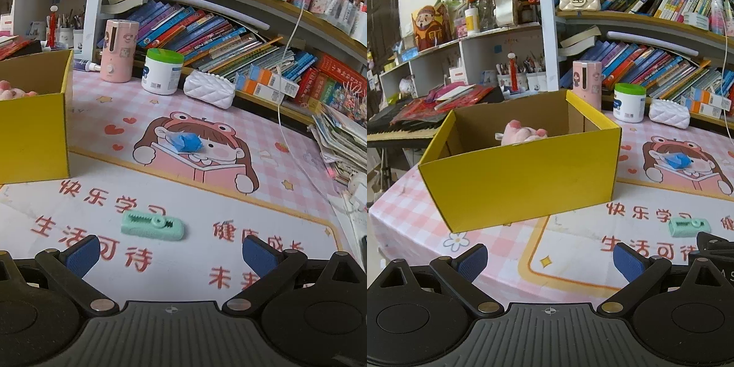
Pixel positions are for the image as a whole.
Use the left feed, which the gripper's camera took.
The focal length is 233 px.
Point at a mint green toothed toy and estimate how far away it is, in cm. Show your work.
Pixel: (153, 226)
Edge pixels: (121, 220), (184, 230)
Apparent size = sqrt((184 - 121)^2 + (230 - 220)^2) = 64 px
True size: about 6.8 cm
Depth = focal length * true size / apparent size = 233 * 6.8 / 64 = 24.8 cm
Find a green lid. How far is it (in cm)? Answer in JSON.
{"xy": [164, 56], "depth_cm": 46.2}
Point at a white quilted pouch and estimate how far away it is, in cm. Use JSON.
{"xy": [209, 89], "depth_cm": 50.7}
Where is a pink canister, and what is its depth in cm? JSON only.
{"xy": [118, 51], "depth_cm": 48.0}
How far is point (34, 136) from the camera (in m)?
0.219
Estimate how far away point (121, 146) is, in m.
0.351
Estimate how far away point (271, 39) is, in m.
0.539
